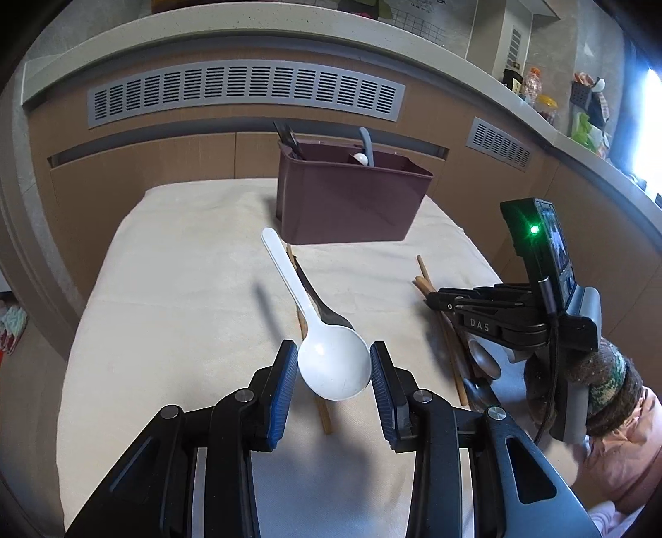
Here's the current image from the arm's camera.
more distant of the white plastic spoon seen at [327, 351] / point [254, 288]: point [254, 288]
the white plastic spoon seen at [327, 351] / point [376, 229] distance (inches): 8.5
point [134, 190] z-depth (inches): 13.9
